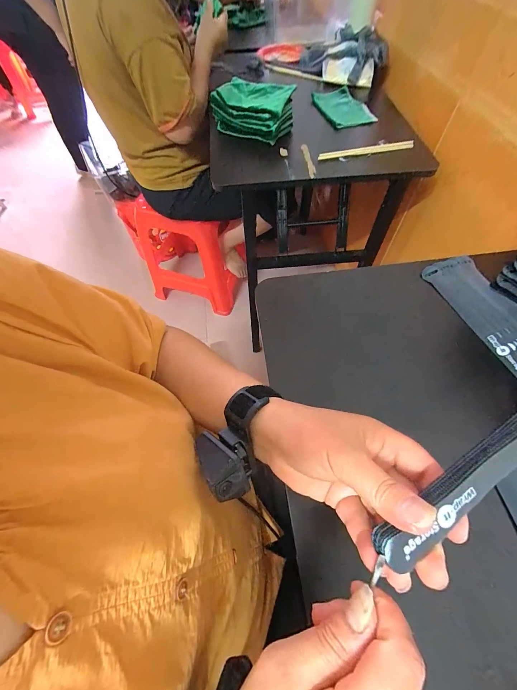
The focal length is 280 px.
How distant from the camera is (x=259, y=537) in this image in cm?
33.8

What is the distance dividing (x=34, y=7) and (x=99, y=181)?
448 mm

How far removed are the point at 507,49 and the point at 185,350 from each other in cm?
72.6

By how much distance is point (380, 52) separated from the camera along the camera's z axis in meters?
0.723

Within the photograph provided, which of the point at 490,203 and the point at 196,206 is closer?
the point at 490,203

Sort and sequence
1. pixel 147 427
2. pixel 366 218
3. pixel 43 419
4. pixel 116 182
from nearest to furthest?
pixel 43 419 < pixel 147 427 < pixel 366 218 < pixel 116 182

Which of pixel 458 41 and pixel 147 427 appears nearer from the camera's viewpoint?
pixel 147 427

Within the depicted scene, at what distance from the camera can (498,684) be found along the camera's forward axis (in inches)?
8.77

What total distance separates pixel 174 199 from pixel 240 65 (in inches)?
17.61

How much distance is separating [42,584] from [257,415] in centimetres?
15.7

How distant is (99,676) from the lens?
0.502 ft

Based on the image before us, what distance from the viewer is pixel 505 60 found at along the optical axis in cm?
47.7

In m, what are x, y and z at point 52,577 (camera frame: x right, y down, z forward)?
(-0.115, 0.130, 0.155)

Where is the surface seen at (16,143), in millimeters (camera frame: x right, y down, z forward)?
(-1644, -1366, 1881)

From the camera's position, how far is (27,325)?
0.179 metres

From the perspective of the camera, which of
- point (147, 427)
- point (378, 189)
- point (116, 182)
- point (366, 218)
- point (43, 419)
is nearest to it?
point (43, 419)

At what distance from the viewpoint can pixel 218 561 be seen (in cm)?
24.7

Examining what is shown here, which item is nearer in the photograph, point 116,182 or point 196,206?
point 196,206

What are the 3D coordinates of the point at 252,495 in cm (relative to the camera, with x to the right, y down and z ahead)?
(-0.7, 19.3, 35.6)

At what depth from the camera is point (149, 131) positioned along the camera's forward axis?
0.663m

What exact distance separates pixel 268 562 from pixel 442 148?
0.863 m

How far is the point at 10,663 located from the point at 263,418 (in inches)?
7.11

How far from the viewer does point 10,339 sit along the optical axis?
17.0cm
